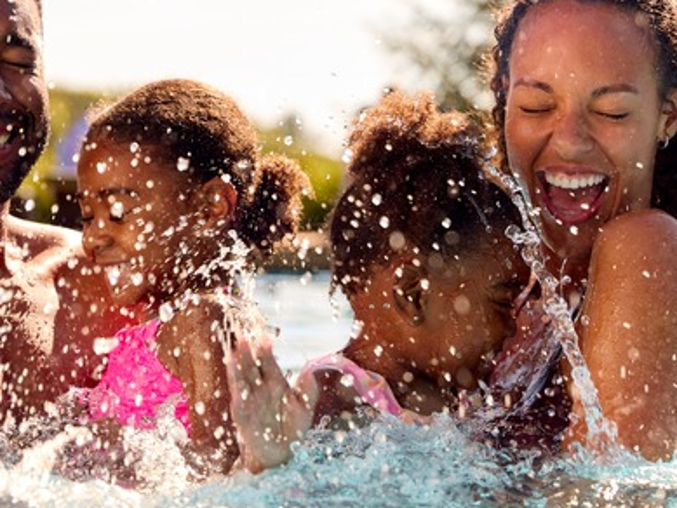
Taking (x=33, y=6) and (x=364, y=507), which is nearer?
(x=364, y=507)

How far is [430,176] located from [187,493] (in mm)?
1079

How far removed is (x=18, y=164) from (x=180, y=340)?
0.75m

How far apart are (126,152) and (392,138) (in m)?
0.70

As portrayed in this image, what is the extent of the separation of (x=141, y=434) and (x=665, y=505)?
1.30m

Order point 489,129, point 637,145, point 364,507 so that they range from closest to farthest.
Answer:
1. point 364,507
2. point 637,145
3. point 489,129

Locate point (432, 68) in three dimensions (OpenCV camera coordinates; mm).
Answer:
(1272, -2516, 20564)

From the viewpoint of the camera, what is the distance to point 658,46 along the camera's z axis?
3.71m

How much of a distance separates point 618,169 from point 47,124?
1483 millimetres

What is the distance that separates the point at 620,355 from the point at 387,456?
0.57 meters

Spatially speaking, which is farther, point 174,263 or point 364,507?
point 174,263

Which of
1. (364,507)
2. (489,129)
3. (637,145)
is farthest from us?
(489,129)

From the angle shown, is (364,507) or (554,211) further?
(554,211)

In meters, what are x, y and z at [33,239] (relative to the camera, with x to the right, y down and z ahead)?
(-0.90, -0.04, 4.43)

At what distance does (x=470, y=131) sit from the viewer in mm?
4083

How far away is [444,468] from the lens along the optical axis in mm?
3421

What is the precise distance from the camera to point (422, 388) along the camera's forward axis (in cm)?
379

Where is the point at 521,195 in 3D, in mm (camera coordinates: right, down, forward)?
(453, -145, 3780)

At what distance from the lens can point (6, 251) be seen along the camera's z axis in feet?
13.8

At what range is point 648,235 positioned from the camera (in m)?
3.41

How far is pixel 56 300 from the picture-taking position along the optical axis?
13.8 feet

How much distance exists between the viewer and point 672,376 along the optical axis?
3.36m

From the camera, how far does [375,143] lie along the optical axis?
3.94m
